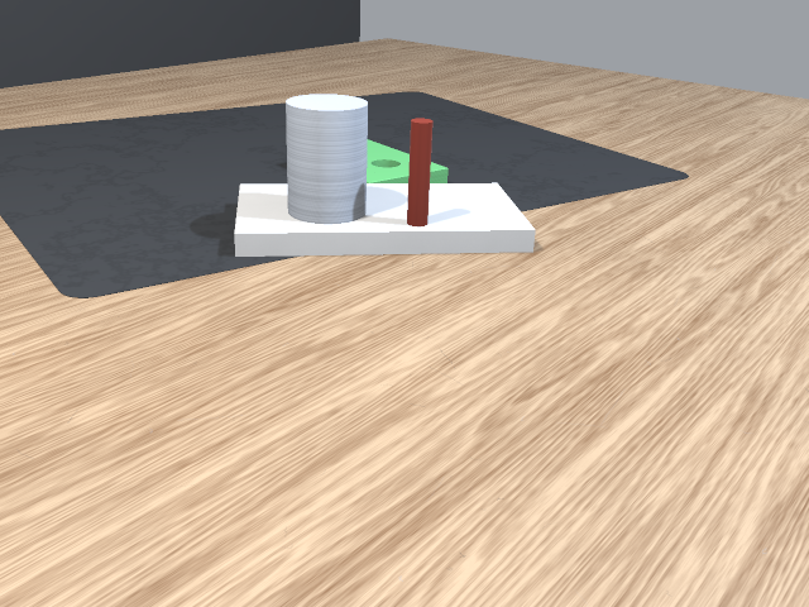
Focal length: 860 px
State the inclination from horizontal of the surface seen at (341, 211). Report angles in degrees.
90
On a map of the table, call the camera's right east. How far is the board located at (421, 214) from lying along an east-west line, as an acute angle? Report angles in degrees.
8
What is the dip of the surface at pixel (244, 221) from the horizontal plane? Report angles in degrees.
0
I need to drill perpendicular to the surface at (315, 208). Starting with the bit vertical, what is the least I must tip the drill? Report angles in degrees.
90
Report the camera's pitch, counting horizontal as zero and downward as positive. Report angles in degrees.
24
